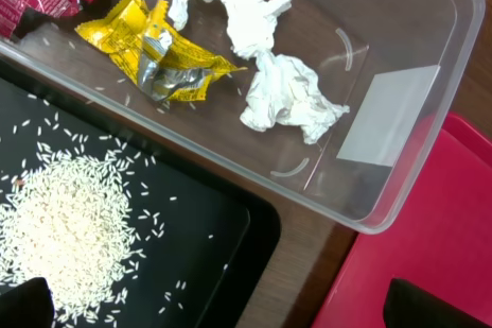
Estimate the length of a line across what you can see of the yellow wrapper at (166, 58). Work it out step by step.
Real size ≈ 8.8 cm
Edges: (112, 9), (205, 93)
Size in pixels = √((205 − 112)² + (93 − 9)²) = 125 px
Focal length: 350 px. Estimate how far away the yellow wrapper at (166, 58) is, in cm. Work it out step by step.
Depth = focal length × real size / size in pixels = 350 × 8.8 / 125 = 24.6 cm
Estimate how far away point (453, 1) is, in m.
0.238
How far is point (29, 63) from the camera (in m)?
0.196
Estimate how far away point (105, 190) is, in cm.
26.2
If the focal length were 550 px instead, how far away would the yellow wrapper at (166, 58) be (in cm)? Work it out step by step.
Depth = focal length × real size / size in pixels = 550 × 8.8 / 125 = 38.7 cm
